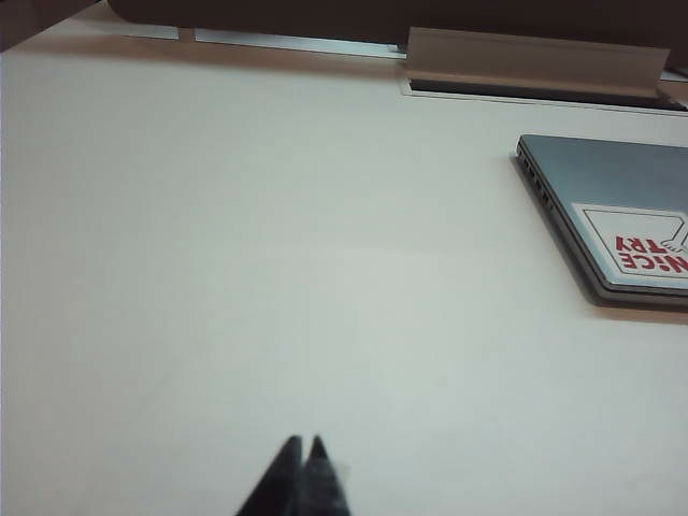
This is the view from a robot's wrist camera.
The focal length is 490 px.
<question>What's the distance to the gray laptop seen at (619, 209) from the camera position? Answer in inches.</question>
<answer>15.0 inches</answer>
